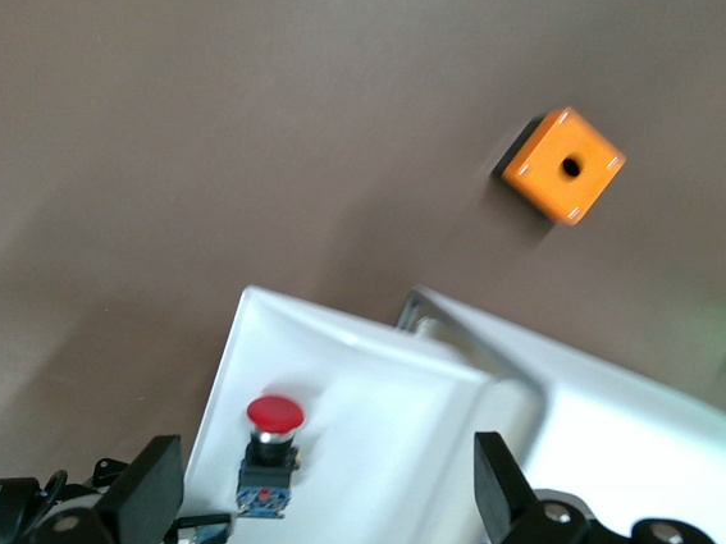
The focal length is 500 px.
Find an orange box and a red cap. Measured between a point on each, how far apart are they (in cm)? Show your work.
Orange box: pixel (560, 163), depth ≈ 44.5 cm
Red cap: pixel (275, 414), depth ≈ 34.9 cm
Difference across the image ≈ 31.0 cm
Depth difference = 44.5 − 34.9 = 9.6 cm
Distance = √(difference across the image² + depth difference²) = √(31.0² + 9.6²) = 32.5 cm
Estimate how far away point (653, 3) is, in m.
0.492
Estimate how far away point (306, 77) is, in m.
0.465
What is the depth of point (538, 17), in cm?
48.1
